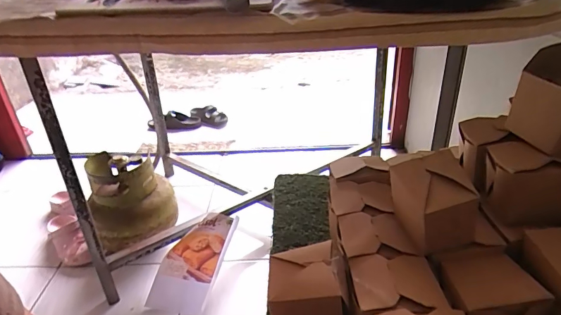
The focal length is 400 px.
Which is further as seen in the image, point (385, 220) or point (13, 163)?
point (13, 163)

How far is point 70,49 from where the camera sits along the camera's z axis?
2.246ft

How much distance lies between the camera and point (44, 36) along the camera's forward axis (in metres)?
0.674

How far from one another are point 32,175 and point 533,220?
1973 mm

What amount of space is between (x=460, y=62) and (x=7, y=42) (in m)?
0.796

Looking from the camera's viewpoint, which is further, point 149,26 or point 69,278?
point 69,278

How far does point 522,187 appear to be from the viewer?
49.0 centimetres

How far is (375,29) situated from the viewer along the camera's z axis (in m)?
0.595

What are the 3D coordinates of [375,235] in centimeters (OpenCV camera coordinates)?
(12.1, 9.9, 50.9)

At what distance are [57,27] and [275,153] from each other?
1.125 meters

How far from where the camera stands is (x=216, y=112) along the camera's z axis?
241.7cm

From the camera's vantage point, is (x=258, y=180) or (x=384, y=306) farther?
(x=258, y=180)

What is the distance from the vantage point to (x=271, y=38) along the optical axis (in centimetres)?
63.0

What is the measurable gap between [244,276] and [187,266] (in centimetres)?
16.4

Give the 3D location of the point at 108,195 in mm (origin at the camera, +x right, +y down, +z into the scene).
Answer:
(-497, 110, 1169)

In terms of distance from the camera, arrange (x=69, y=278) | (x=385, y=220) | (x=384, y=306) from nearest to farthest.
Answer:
(x=384, y=306) < (x=385, y=220) < (x=69, y=278)

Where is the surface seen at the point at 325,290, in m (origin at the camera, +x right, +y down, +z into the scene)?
(0.049, 0.142, 0.428)

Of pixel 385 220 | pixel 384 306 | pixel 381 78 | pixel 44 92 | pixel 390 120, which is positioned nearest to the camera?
pixel 384 306

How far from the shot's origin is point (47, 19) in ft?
2.195

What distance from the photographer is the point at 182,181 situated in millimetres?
1612

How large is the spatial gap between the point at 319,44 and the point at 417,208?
309 millimetres

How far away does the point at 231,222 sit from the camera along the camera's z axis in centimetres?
124.1

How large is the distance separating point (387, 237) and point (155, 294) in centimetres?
82.9
